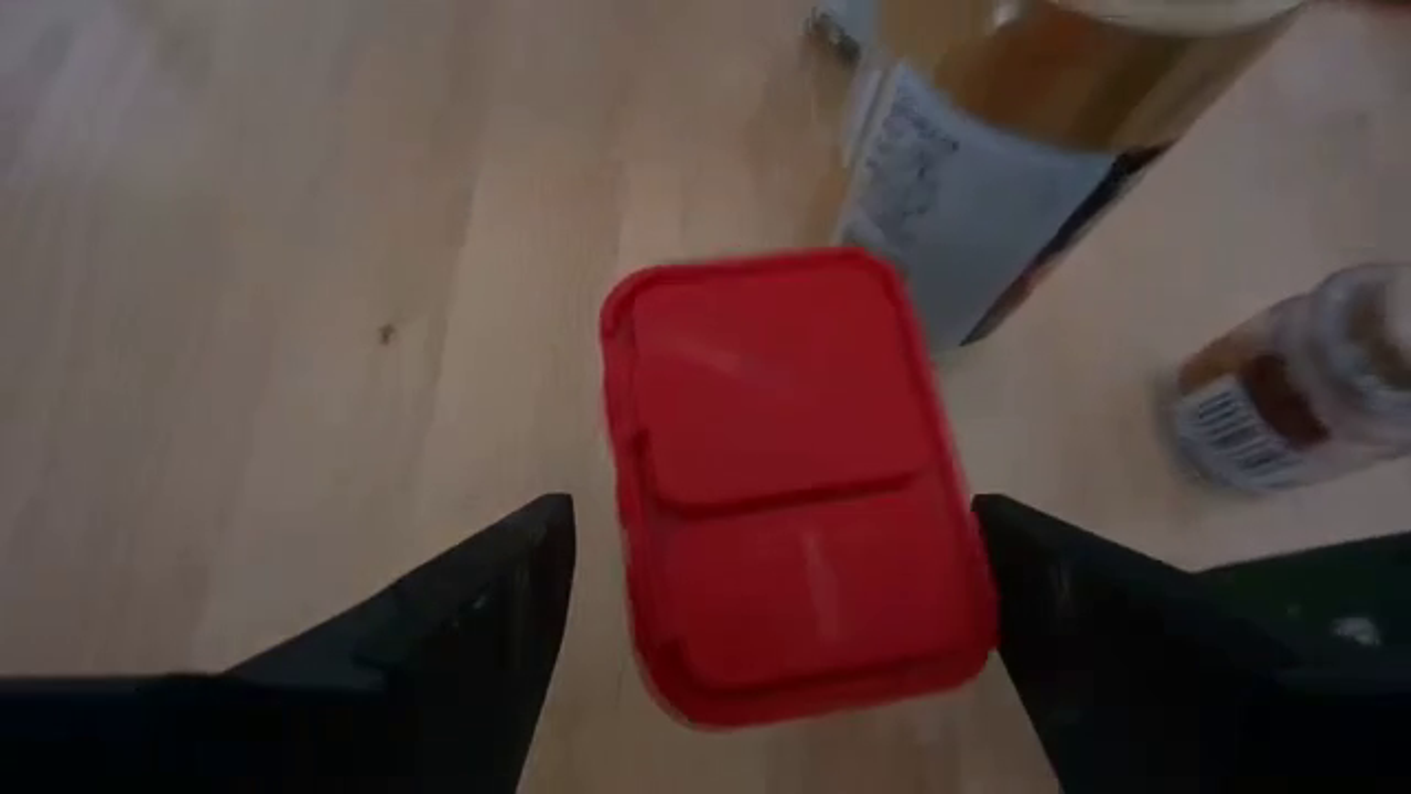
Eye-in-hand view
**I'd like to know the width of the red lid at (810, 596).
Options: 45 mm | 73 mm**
45 mm

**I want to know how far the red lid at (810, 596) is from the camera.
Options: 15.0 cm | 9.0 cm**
9.0 cm

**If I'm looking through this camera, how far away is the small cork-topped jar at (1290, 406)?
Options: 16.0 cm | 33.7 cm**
16.0 cm

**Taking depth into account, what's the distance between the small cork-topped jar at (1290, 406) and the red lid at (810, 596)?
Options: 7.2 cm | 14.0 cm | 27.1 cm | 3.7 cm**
14.0 cm

